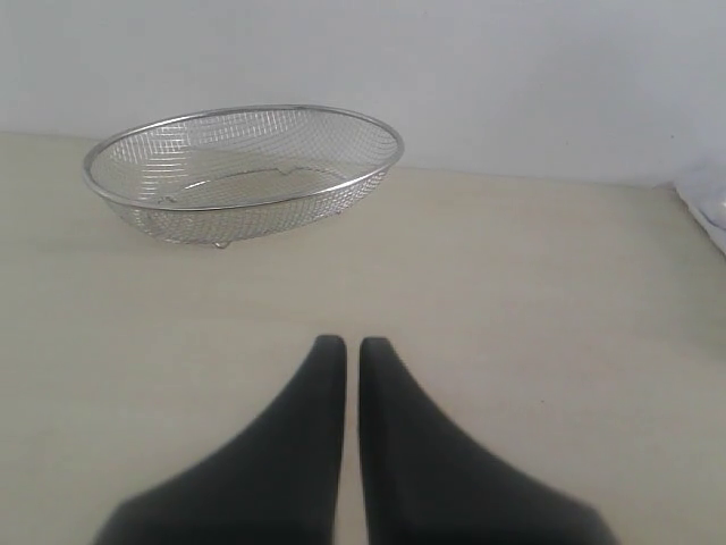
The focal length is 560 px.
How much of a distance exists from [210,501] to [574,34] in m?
0.612

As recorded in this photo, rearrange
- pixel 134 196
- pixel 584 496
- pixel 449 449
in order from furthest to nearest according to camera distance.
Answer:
1. pixel 134 196
2. pixel 584 496
3. pixel 449 449

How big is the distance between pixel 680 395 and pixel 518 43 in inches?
14.70

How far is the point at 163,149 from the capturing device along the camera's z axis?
603 mm

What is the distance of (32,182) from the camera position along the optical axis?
1.911 ft

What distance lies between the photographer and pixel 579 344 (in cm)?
42.3

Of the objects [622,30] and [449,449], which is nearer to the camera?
[449,449]

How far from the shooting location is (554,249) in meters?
0.542

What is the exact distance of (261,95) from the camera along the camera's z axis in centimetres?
64.2

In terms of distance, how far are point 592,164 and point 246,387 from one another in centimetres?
49.5

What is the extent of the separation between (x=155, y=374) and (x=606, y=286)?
374 mm

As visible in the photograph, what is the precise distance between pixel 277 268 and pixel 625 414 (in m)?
0.282

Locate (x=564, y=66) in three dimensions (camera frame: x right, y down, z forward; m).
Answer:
(0.214, -0.191, 0.593)

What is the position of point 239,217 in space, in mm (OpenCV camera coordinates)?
(-99, -24, 456)

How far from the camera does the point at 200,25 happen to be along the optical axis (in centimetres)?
59.9

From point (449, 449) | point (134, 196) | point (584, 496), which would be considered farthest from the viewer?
point (134, 196)

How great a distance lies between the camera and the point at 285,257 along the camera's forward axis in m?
0.493

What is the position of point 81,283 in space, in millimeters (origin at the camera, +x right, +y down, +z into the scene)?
(-220, 28, 442)

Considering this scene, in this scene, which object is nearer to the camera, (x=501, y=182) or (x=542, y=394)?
(x=542, y=394)

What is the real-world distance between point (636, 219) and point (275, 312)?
16.38 inches

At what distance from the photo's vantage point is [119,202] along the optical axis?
0.429 m

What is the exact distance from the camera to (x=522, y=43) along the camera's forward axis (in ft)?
1.912

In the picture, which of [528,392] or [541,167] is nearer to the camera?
[528,392]
